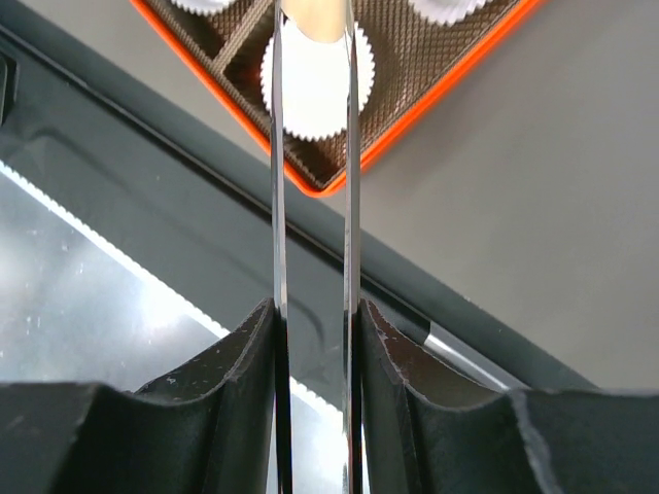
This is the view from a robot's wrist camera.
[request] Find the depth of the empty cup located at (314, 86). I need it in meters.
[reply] about 0.247 m
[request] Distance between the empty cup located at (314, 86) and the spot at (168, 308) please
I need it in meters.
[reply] about 0.259 m
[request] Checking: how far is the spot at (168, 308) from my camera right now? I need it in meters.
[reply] about 0.391 m
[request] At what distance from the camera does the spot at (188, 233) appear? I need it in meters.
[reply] about 0.354 m
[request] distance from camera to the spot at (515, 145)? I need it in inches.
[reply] about 9.7 in
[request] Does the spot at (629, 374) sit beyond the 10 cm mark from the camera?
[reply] yes
